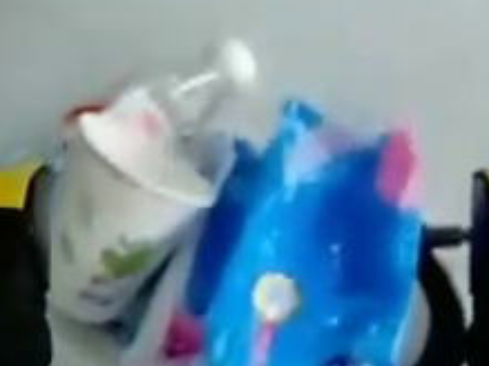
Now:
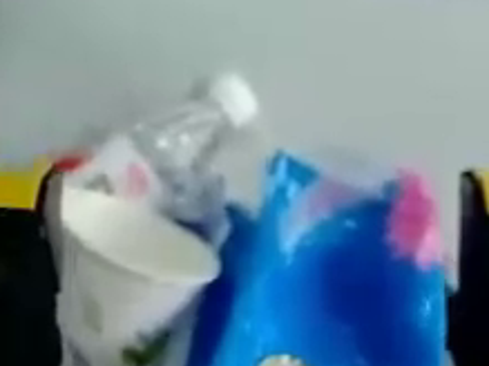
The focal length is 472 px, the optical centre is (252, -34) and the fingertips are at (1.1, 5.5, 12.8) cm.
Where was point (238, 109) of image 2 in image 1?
[240, 72]
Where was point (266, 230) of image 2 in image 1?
[272, 167]
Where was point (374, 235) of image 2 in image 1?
[364, 180]
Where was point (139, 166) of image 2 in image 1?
[153, 114]
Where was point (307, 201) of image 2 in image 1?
[311, 144]
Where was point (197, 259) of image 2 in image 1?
[201, 188]
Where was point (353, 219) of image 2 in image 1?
[348, 165]
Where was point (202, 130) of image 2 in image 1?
[207, 90]
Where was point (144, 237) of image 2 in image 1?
[154, 163]
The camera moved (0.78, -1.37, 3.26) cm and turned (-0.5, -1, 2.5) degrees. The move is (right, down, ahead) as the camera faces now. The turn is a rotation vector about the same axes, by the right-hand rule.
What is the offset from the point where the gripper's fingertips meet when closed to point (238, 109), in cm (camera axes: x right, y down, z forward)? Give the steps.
In image 1: (240, 72)
Lens distortion: small
Without the rotation = (240, 72) rotated by (0.5, 1, -2.5) degrees = (253, 68)
Shift in y = 68 - 109 = -41 px
Pixels from centre = 68 - (-34) = 102 px
Depth = (focal length * move down - pixels from centre * move ahead) / shift = (472 * (-1.37) - 102 * 3.26) / (-41) = (-646.64 - 332.52) / (-41) = -979.16 / (-41) = 23.9 cm
Right of the camera: about -0.8 cm
Down from the camera: about 7.5 cm
From the fingertips = (right, down, depth) - fingertips = (-0.8, 7.5, 23.9) - (1.1, 5.5, 12.8) = (-1.9, 2.0, 11.1) cm
Between the fingers? no
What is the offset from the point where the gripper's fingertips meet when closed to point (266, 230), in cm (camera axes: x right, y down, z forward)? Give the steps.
In image 1: (272, 167)
Lens distortion: too large to triangulate
Estimated depth: about 14.9 cm
Right of the camera: about 0.5 cm
Down from the camera: about 9.4 cm
From the fingertips = (right, down, depth) - fingertips = (0.5, 9.4, 14.9) - (1.1, 5.5, 12.8) = (-0.6, 3.9, 2.1) cm
Between the fingers? no
